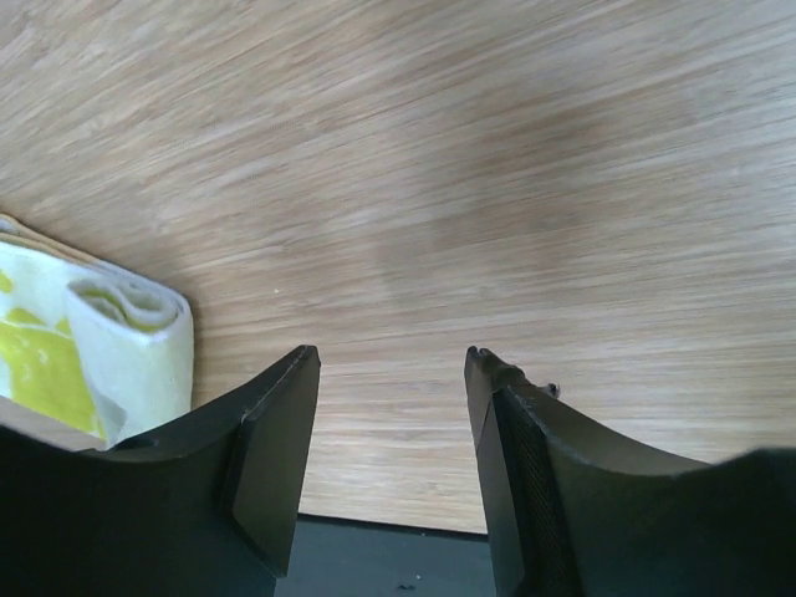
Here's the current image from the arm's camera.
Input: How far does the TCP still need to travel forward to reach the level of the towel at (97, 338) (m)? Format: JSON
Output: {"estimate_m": 0.053}
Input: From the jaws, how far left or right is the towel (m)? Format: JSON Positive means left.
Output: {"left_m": 0.145}
